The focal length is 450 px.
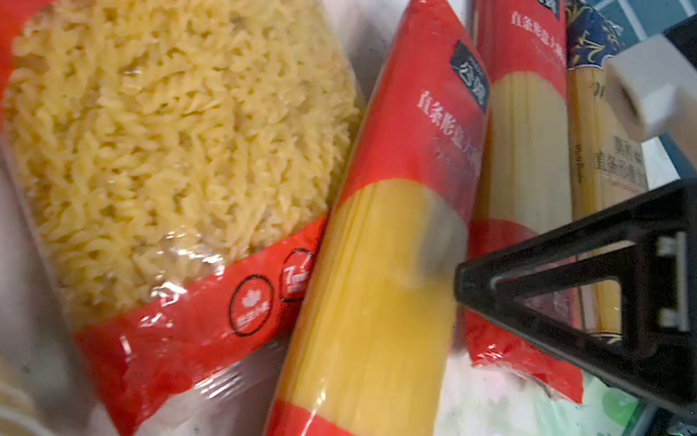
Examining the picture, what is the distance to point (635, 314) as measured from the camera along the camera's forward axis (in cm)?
15.0

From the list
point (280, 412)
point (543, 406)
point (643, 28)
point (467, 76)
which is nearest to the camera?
point (280, 412)

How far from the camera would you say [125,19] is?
0.472 feet

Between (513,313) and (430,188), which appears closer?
(513,313)

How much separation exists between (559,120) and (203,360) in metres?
0.281

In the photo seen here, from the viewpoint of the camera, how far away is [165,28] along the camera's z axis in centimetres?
15.4

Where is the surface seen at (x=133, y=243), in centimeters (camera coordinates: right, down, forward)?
(-7.0, 0.8, 13.8)

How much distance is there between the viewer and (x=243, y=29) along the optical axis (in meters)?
0.176

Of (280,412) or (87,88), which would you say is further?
(280,412)

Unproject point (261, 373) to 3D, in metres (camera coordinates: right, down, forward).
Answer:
(-0.036, 0.059, 0.181)

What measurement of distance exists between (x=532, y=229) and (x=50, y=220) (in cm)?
24.0

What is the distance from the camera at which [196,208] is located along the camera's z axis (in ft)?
0.493

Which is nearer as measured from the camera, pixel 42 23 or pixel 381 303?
pixel 42 23

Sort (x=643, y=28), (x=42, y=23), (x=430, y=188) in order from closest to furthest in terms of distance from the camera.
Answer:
(x=42, y=23), (x=430, y=188), (x=643, y=28)

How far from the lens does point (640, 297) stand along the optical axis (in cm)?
14.9

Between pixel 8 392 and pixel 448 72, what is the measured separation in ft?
0.737

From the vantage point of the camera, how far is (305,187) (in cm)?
18.1

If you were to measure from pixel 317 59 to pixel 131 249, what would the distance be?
0.369 feet

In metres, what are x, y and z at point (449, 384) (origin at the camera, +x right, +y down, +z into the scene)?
(0.051, 0.082, 0.248)

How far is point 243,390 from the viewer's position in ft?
0.581

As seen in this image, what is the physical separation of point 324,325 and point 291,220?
0.039m

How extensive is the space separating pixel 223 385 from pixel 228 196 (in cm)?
6.9

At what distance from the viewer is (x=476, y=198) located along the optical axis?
27.6 cm
